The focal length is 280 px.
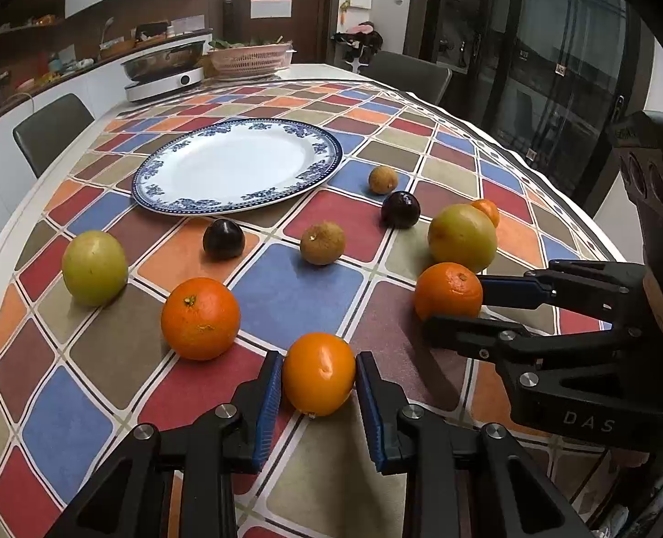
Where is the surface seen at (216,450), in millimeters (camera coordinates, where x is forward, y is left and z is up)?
(56, 29, -46)

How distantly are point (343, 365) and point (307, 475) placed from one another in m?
0.053

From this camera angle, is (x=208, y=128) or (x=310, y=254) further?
(x=208, y=128)

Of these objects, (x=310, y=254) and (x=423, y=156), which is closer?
(x=310, y=254)

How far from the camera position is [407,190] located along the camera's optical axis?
0.252m

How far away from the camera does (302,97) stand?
47.9 cm

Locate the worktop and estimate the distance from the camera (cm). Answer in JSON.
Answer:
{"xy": [294, 293], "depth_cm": 16.2}

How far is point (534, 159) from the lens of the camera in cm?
103.7

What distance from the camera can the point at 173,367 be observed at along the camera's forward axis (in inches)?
4.79

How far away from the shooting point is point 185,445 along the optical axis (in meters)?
0.060

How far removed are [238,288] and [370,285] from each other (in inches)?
3.13

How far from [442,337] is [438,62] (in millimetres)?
2370

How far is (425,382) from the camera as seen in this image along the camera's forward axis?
0.130 m

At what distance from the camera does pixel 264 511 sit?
8.2 cm

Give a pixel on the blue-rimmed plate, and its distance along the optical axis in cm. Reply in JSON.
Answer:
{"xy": [322, 137], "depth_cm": 29.3}

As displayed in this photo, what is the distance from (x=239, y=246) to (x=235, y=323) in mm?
61

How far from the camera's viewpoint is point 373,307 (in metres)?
0.159

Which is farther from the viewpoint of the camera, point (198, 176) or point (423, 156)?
point (423, 156)

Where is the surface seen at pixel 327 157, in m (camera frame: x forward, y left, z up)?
(0.258, 0.003, 0.109)
